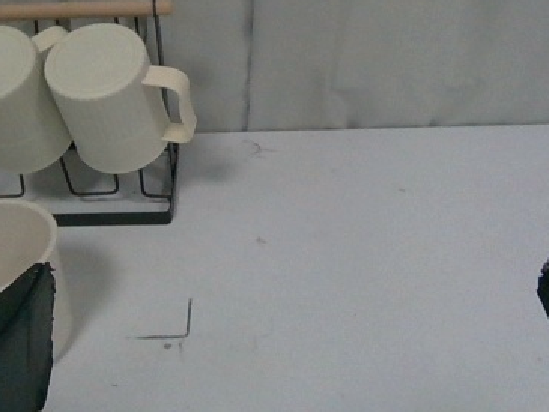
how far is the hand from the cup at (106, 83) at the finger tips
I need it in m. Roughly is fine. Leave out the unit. 0.33
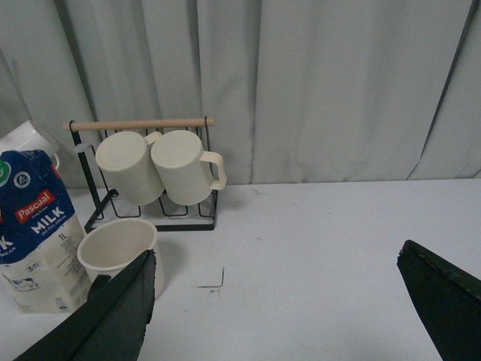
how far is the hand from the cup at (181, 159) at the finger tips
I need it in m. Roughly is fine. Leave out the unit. 0.33
